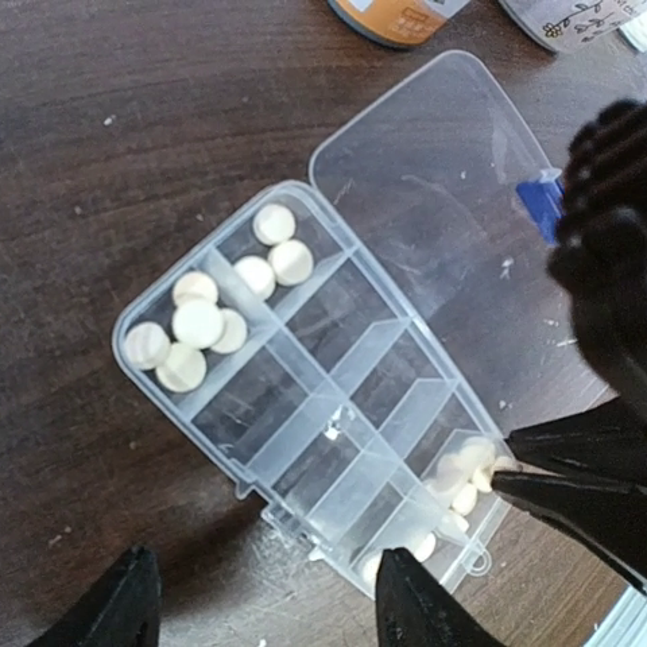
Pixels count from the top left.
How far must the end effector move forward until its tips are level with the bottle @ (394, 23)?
0.109 m.
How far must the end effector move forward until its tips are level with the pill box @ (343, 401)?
0.038 m.
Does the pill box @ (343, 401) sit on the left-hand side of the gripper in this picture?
No.
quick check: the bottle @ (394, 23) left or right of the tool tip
Right.
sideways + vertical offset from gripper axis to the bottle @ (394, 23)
0.046 m right / 0.136 m up.
